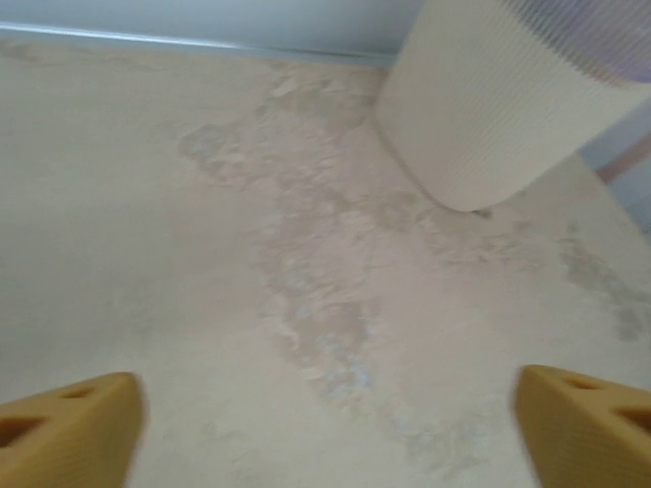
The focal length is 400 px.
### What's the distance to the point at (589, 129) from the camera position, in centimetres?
35.3 centimetres

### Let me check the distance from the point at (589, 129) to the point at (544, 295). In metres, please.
0.197 metres

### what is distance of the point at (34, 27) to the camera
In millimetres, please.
394 millimetres

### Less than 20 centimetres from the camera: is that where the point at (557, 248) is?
No

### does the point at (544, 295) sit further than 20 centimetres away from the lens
Yes

